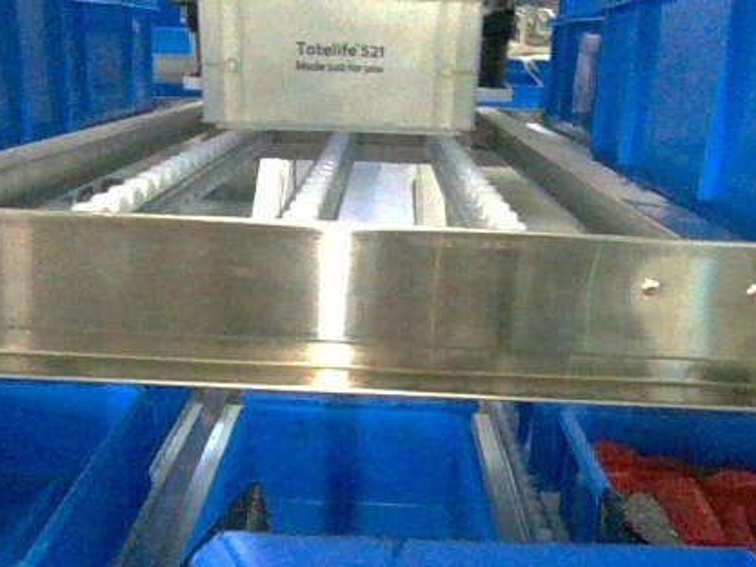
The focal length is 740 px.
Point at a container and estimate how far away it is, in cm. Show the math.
Position in the image: (315, 42)
Edge pixels: (200, 39), (478, 47)
Size in pixels = √((478 − 200)² + (47 − 39)²) = 278 px
Actual size ≈ 37.4 cm
Depth = focal length × actual size / size in pixels = 740 × 37.4 / 278 = 99.6 cm
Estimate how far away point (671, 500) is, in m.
0.969
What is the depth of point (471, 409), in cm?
104.1
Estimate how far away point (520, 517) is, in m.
1.129
